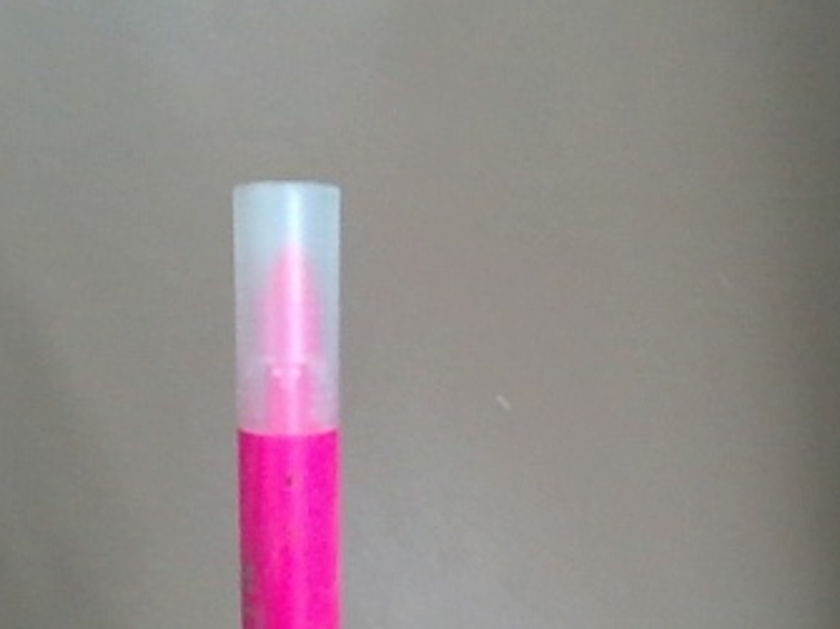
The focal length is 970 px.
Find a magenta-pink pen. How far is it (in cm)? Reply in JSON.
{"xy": [289, 221], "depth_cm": 13.3}
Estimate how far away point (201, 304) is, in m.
0.408
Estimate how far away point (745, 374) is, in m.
0.515
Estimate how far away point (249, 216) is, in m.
0.134
